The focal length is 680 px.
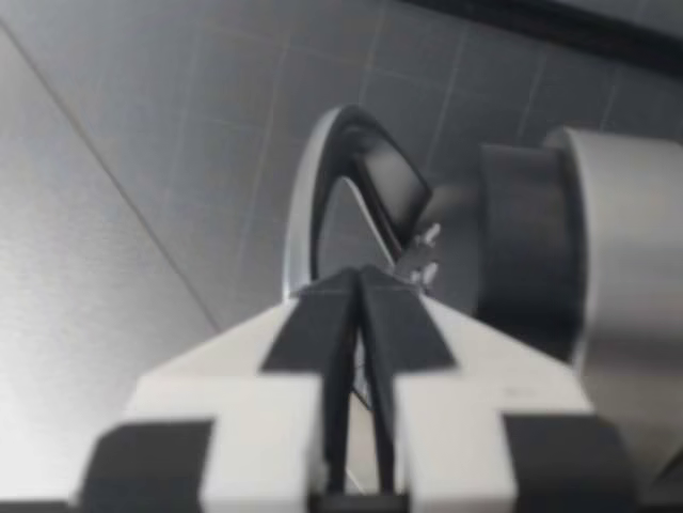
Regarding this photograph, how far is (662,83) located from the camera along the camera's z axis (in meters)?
0.390

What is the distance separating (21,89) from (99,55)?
4.8 centimetres

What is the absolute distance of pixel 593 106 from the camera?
394 mm

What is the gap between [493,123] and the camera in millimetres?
395

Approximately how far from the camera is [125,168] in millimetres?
389

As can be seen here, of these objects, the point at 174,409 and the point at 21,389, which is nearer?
the point at 174,409

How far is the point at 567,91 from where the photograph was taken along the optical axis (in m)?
0.391

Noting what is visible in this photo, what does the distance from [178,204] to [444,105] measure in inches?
6.46

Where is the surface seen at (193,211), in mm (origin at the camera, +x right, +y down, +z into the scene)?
(-99, -24, 398)

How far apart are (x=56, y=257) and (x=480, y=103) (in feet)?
0.867

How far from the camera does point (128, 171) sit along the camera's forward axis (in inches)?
15.35

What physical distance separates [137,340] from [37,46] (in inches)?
6.97

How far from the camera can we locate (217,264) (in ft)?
1.336

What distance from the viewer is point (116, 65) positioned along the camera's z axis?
375mm

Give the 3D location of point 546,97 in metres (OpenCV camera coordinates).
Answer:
(0.106, -0.089, 0.392)

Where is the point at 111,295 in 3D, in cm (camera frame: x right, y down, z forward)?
(-15.1, 2.6, 40.9)

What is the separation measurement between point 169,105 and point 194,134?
0.021m

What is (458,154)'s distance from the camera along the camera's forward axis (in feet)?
1.310

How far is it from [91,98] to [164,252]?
0.096 m

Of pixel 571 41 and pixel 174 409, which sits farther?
pixel 571 41
